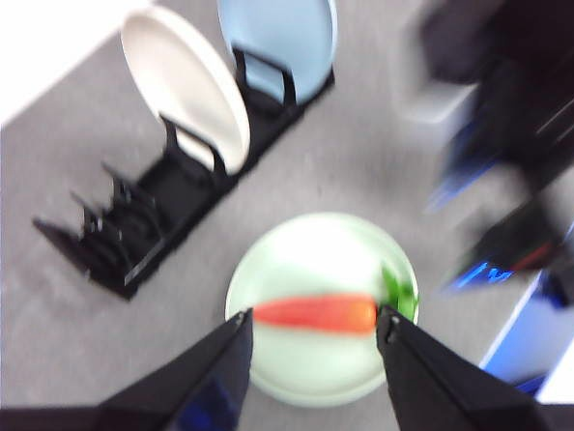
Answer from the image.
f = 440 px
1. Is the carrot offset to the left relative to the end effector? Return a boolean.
false
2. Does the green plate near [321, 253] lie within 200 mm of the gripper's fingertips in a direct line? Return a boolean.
false
